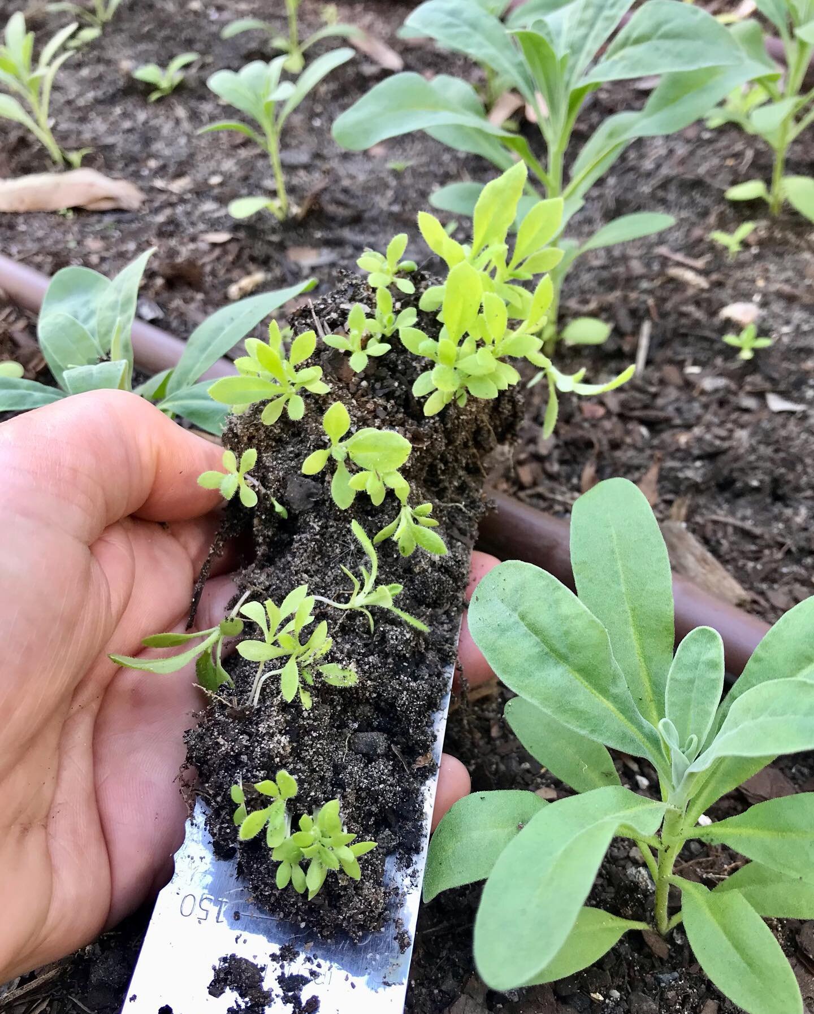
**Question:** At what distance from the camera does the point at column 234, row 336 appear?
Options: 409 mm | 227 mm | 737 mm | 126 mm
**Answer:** 227 mm

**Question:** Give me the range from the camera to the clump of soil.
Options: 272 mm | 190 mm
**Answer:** 190 mm

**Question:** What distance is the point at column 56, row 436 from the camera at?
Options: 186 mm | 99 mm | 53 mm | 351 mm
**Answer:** 186 mm

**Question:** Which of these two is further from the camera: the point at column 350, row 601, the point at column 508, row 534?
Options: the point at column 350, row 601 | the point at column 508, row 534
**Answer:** the point at column 508, row 534

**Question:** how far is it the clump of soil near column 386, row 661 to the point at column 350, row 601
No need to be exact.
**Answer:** 13 mm

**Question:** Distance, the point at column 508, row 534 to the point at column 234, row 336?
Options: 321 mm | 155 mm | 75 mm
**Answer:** 75 mm

